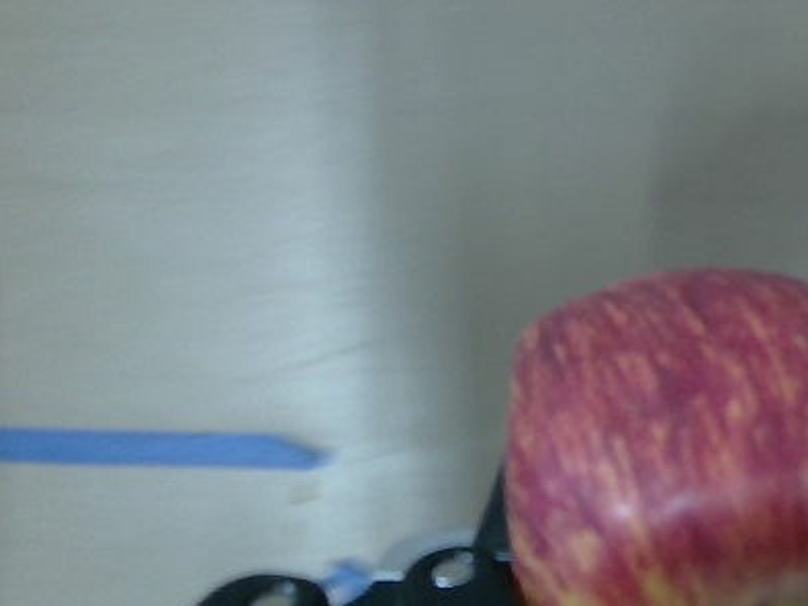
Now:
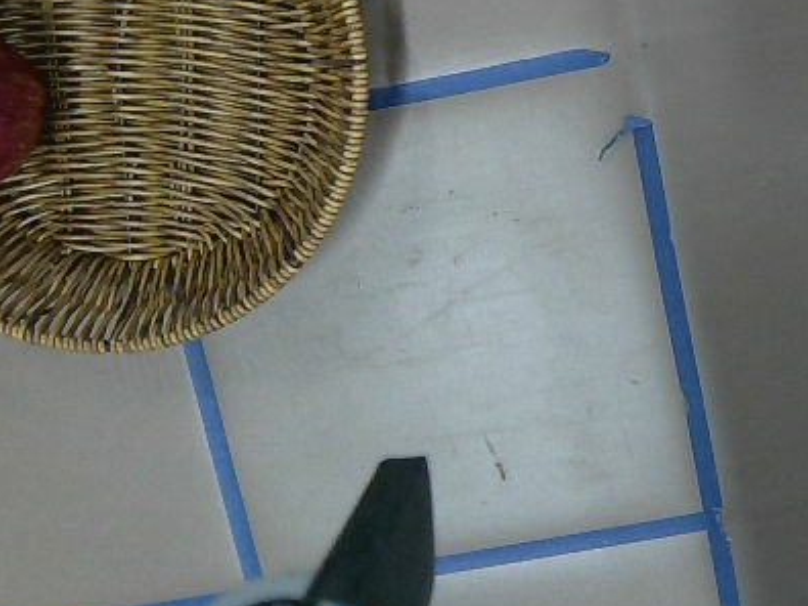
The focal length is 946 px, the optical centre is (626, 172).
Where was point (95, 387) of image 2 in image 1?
out of view
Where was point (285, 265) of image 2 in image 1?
out of view
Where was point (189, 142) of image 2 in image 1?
out of view
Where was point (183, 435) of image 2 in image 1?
out of view
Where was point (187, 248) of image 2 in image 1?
out of view
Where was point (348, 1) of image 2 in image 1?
out of view
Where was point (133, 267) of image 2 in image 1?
out of view
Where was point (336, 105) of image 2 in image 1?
out of view
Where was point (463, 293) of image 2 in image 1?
out of view
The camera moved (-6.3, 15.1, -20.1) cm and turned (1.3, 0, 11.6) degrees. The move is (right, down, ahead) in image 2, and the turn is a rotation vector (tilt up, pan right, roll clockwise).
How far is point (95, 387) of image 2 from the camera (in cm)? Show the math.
Same point in image 1: out of view, so can't triangulate
Estimated depth ≈ 46.9 cm
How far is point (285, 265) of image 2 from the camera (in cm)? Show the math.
Same point in image 1: out of view, so can't triangulate
Estimated depth ≈ 42.3 cm
